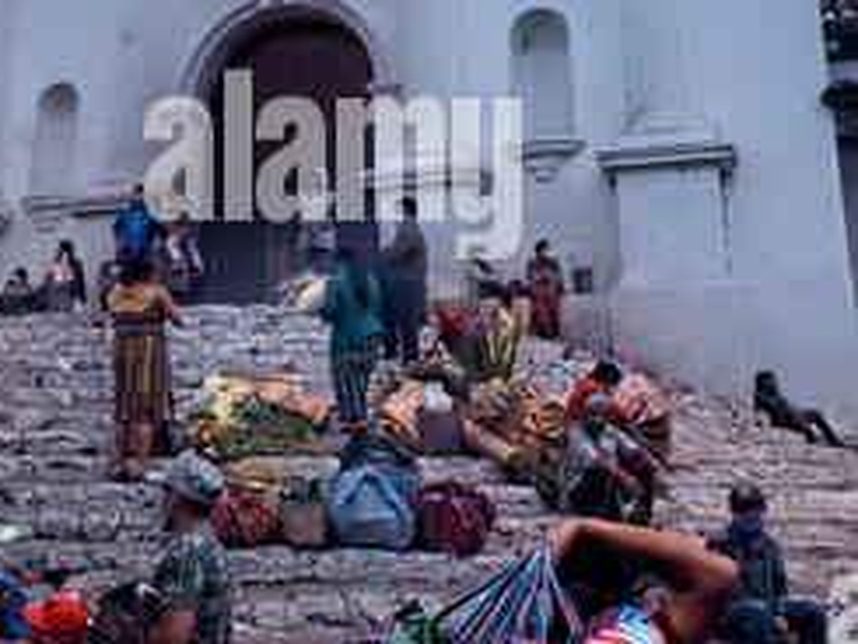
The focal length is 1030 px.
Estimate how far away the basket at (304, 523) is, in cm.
595.7
